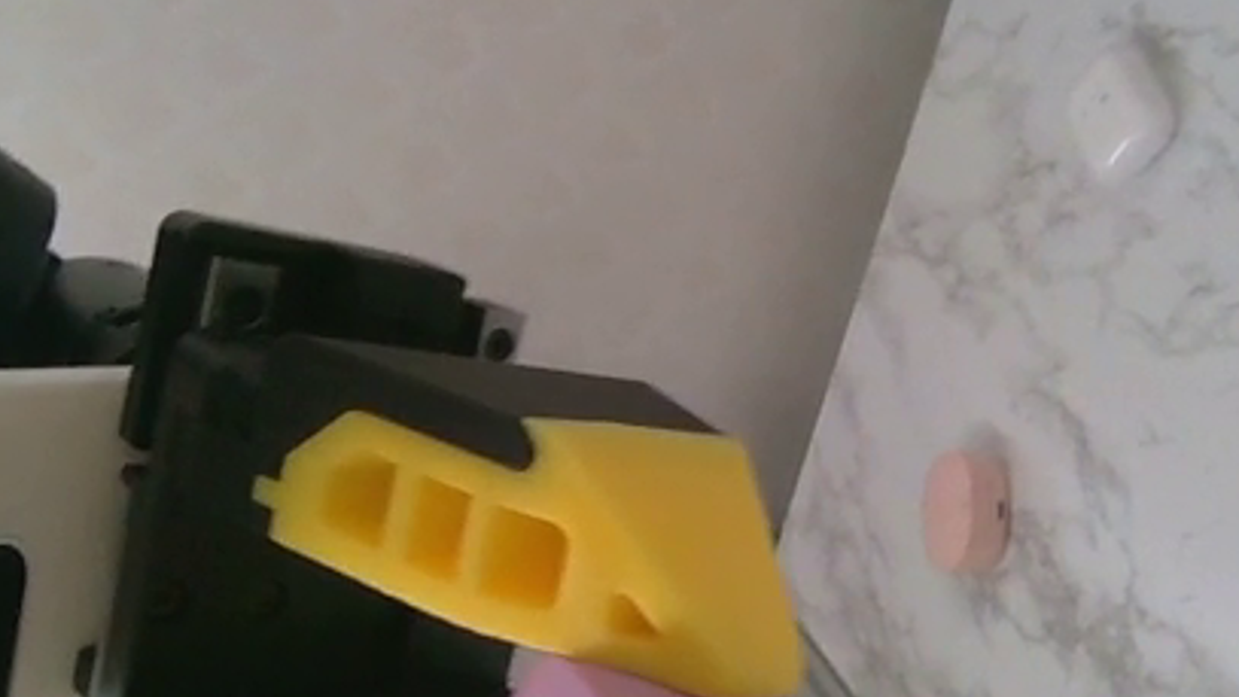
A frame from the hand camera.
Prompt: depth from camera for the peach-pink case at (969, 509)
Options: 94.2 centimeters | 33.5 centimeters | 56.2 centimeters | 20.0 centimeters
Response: 56.2 centimeters

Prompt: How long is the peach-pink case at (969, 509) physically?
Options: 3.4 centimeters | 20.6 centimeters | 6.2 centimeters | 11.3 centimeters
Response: 6.2 centimeters

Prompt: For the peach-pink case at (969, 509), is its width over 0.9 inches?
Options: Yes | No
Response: Yes

